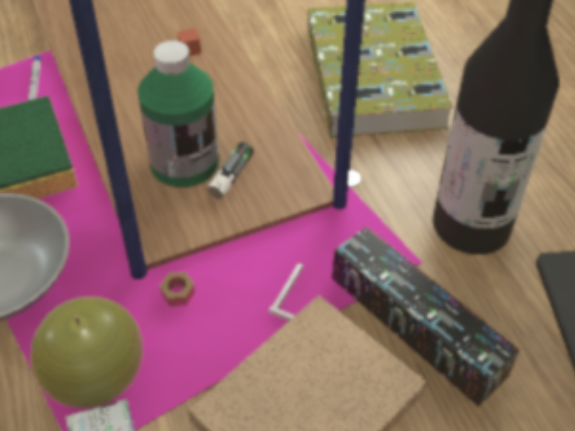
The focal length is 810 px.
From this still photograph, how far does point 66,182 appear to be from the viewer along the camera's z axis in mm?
790

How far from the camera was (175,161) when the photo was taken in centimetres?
76.3

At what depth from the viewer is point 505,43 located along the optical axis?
59.5cm

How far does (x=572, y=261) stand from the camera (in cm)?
73.5

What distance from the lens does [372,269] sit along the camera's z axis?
2.256ft

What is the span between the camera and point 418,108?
836 millimetres

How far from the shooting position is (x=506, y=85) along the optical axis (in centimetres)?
60.5

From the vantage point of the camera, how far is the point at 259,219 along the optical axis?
2.515 ft
